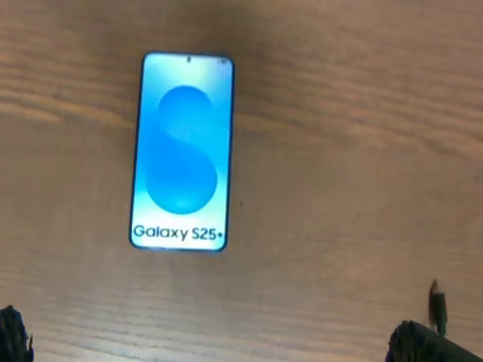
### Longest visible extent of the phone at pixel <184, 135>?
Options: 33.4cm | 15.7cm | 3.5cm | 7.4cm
15.7cm

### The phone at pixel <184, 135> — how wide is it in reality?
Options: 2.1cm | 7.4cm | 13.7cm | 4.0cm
7.4cm

